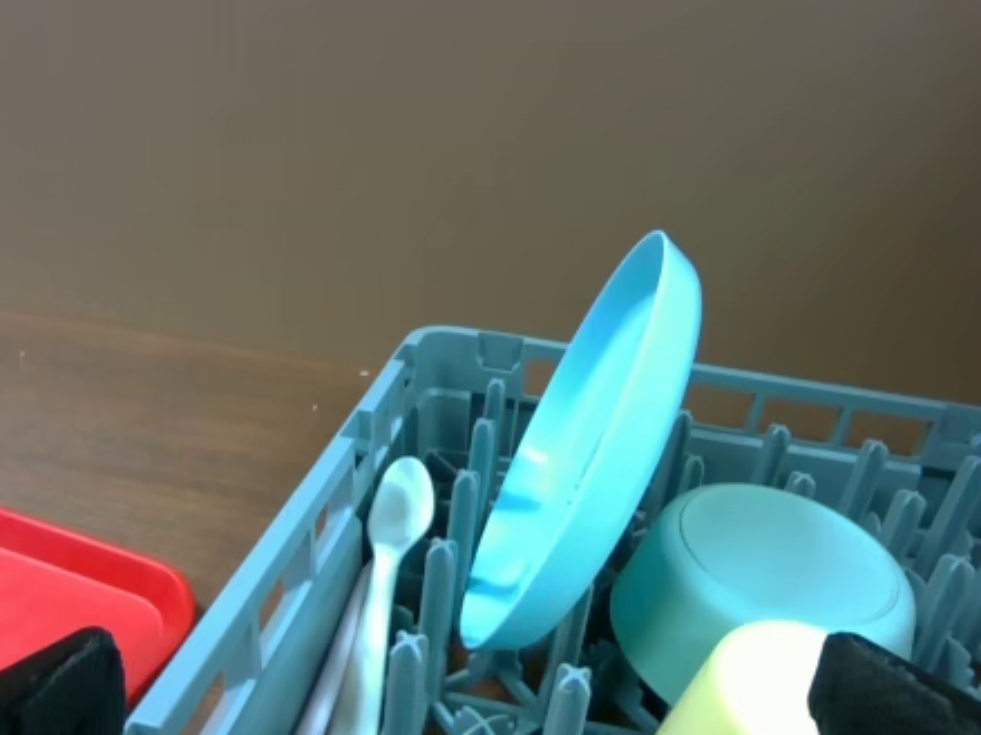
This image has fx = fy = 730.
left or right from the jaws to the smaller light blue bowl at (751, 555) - right
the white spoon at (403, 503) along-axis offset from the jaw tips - 23.4 cm
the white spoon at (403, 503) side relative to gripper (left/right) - left
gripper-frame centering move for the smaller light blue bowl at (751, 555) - 10.8 cm right, then 9.9 cm down
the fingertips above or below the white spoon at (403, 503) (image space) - below
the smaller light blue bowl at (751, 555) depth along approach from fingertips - 15.8 cm
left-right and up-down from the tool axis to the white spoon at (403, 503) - 3.4 cm left, then 12.5 cm down
